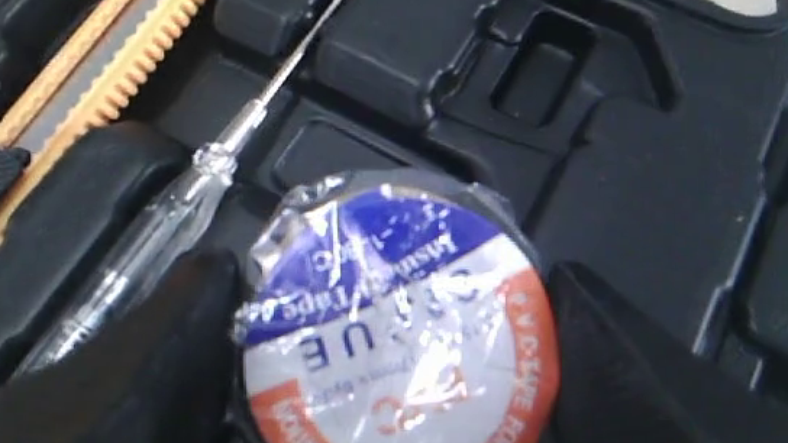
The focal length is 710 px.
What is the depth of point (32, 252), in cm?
15.9
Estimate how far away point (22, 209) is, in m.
0.17
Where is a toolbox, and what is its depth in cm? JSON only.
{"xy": [609, 144], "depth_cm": 17.0}
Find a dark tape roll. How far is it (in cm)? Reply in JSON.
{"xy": [384, 333], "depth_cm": 10.6}
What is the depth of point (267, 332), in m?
0.11
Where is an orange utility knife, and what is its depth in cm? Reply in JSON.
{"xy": [118, 57], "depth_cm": 18.7}
